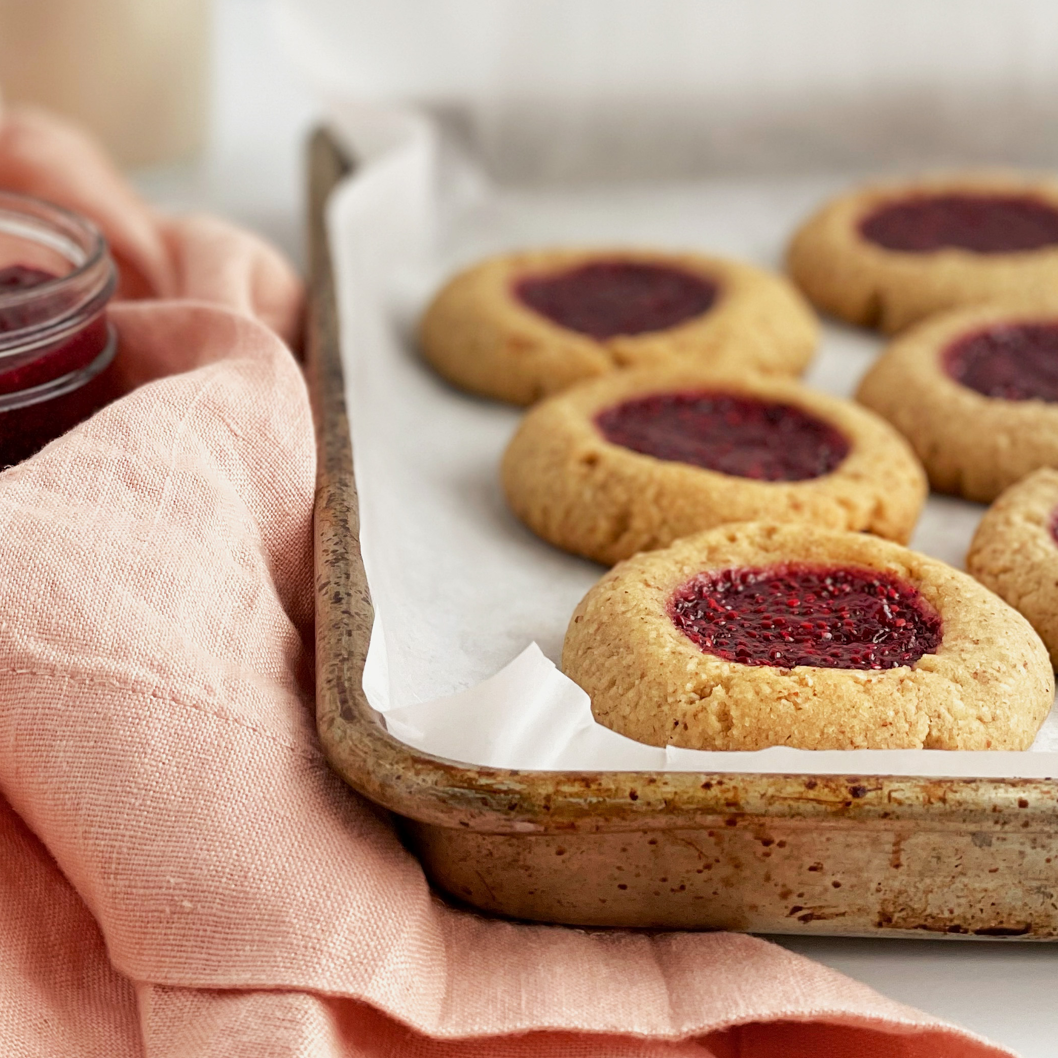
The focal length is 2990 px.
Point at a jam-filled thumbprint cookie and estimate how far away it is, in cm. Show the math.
Pixel: (805, 647)
Edges: (571, 628), (1051, 670)
Span in the image = √((1051 − 571)² + (670 − 628)²) = 482 px
Actual span ≈ 6.9 cm
Distance from the camera = focal length × actual span / span in the image = 2990 × 6.9 / 482 = 42.8 cm
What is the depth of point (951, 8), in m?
0.686
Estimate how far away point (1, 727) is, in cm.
40.2
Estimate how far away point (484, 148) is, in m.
0.679
